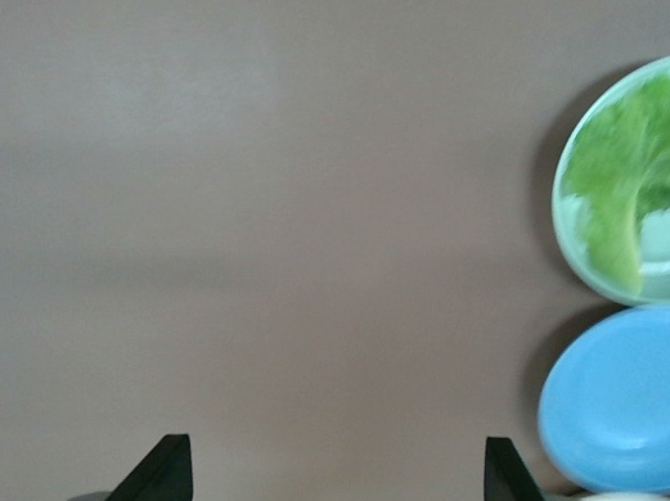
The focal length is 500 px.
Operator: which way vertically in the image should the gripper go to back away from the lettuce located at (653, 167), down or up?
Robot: down
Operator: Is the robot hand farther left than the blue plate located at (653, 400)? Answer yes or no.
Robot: yes
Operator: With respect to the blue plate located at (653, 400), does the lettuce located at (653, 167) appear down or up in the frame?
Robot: up
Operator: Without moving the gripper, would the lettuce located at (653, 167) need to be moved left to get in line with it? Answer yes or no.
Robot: yes
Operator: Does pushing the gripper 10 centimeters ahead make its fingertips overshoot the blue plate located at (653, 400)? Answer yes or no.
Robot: no
